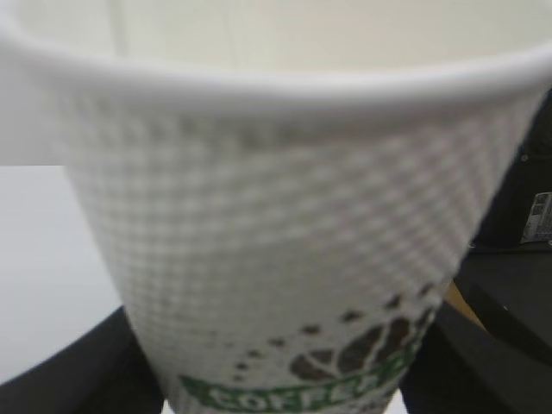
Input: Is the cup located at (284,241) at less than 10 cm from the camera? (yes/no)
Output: Yes
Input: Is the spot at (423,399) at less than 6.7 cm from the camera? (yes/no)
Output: No
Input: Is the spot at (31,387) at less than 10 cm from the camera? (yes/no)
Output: Yes
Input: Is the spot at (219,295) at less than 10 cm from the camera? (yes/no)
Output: Yes
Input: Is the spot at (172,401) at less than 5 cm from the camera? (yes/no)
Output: No
